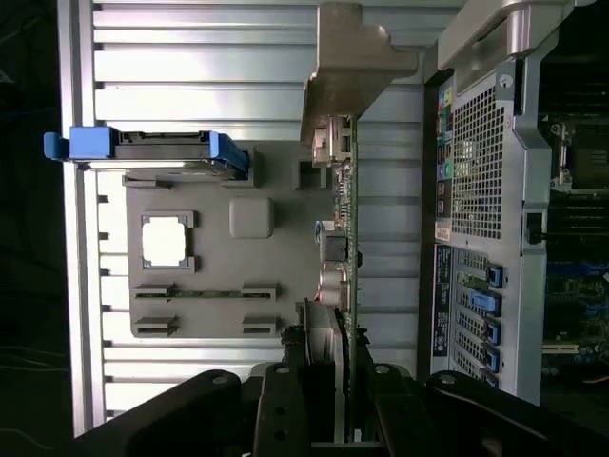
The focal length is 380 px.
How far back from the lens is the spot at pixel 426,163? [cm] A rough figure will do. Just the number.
38
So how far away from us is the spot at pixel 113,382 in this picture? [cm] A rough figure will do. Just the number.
42
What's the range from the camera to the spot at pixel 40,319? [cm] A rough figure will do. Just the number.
135
